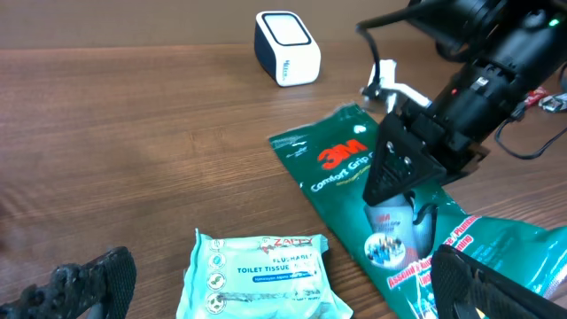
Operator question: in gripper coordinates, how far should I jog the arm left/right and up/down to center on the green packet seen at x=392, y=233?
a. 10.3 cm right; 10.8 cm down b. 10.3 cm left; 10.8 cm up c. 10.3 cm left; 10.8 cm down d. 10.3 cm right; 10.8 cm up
a
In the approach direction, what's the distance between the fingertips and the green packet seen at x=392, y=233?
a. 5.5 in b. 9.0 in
a
